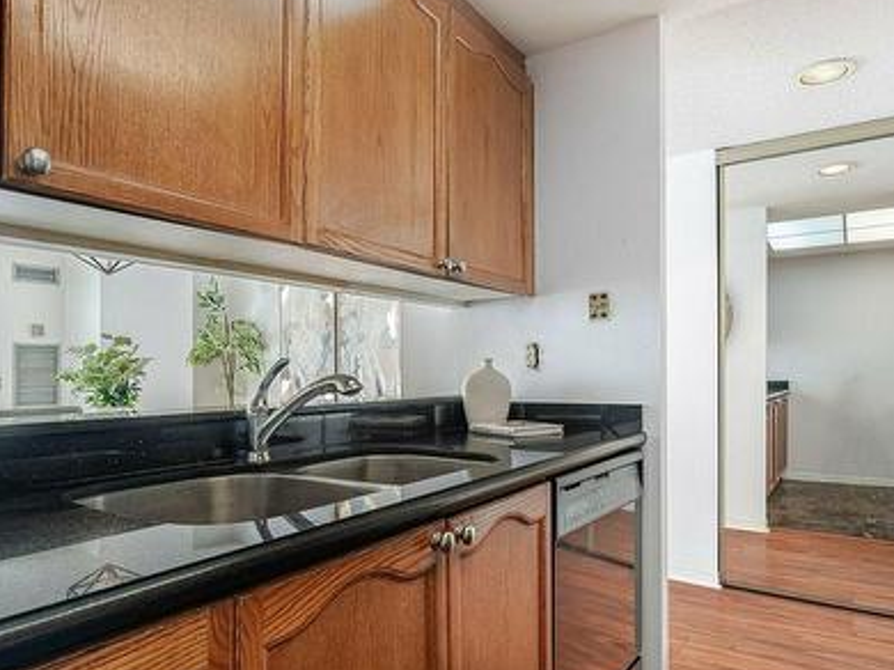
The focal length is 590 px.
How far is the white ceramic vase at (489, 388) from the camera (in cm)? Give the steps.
Edge pixels: (487, 357), (487, 424)
True span ≈ 22.3 cm
Apparent span = 424 - 357 = 67 px
Depth = focal length · true span / apparent span = 590 · 22.3 / 67 = 196.4 cm
